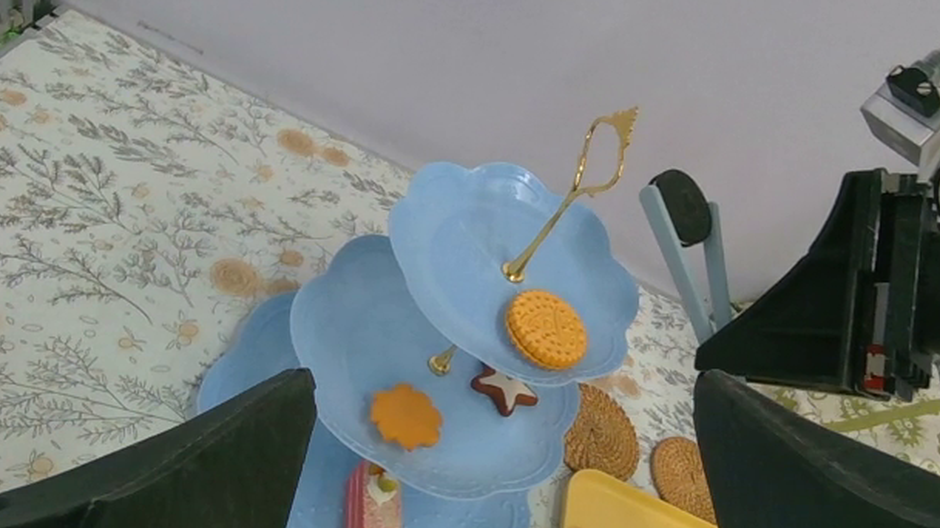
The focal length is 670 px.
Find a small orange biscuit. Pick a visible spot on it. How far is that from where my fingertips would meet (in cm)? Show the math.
Where the fingertips would meet: at (505, 386), depth ≈ 14.9 cm
Small orange biscuit: at (547, 329), depth ≈ 35.2 cm
Ahead = object depth - fingertip depth = 35.2 - 14.9 = 20.3 cm
Right of the fingertips ≈ 1.9 cm
Down from the fingertips ≈ -0.4 cm
Total distance = √(ahead² + right² + down²) = √(20.3² + 1.9² + (-0.4)²) = 20.4 cm
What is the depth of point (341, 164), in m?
0.692
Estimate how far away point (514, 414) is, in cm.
44.7
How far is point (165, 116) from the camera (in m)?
0.604
